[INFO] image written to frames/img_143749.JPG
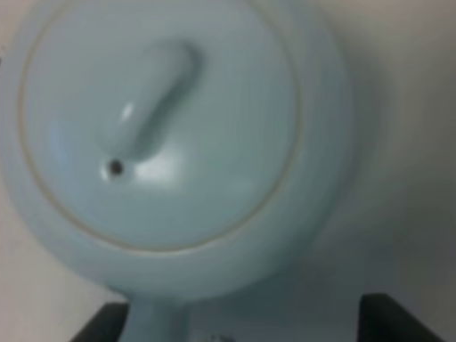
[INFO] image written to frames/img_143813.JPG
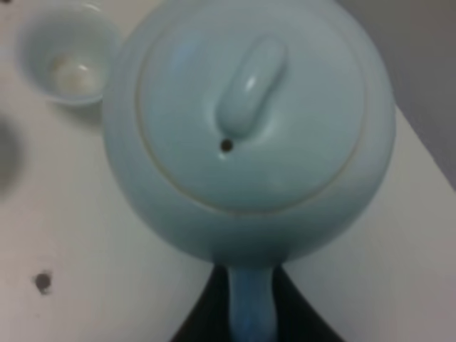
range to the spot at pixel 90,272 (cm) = 23.3
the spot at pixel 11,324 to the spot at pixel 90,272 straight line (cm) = 4.4
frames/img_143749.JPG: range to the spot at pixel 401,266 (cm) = 15.3
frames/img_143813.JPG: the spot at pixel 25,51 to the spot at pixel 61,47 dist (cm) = 2.0
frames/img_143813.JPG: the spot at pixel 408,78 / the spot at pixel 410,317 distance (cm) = 19.8
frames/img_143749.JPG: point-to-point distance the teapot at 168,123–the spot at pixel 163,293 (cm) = 3.2
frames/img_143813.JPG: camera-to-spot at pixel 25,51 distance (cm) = 21.3
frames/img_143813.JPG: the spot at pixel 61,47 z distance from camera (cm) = 22.8
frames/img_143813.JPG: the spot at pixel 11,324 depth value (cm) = 21.7
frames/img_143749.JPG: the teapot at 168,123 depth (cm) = 8.2
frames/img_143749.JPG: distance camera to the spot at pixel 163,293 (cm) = 9.5
